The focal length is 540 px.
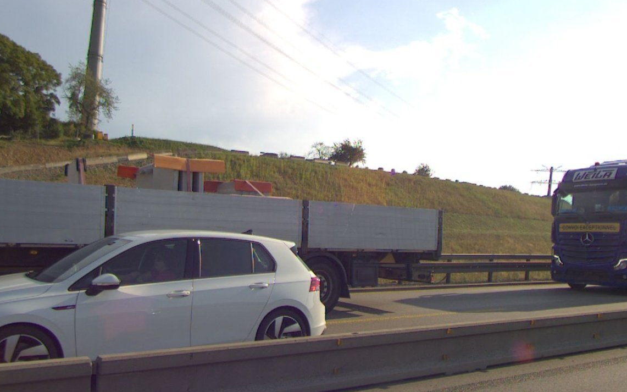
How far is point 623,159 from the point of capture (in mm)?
16870

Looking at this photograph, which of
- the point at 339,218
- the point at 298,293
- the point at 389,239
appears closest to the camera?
the point at 298,293

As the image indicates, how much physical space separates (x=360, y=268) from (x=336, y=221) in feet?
3.59

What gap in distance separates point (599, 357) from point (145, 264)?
5635mm

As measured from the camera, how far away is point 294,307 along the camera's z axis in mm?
5861

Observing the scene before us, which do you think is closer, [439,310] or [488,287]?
[439,310]

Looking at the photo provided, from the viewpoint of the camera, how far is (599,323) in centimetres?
788

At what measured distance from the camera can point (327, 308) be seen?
6156 millimetres

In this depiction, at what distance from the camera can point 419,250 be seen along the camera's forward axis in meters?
11.5

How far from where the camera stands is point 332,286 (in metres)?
6.27

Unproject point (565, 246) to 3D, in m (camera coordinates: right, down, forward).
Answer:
(7.55, 1.48, 16.93)

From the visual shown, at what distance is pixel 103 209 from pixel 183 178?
140cm

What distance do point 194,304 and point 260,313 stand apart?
0.78m

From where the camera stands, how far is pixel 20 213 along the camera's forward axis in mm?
6795

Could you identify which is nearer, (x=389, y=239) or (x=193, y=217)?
(x=193, y=217)

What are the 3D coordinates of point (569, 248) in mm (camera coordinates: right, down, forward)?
(7632, 1529, 16817)

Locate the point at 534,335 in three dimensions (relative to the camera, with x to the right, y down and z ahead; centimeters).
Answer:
(279, 170, 701)

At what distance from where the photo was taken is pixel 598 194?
18.3 m

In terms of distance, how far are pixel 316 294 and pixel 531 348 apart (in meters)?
2.82

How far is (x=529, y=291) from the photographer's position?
1445 centimetres

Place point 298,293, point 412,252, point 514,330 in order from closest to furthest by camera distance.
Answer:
point 298,293 → point 514,330 → point 412,252

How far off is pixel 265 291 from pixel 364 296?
23.0 feet
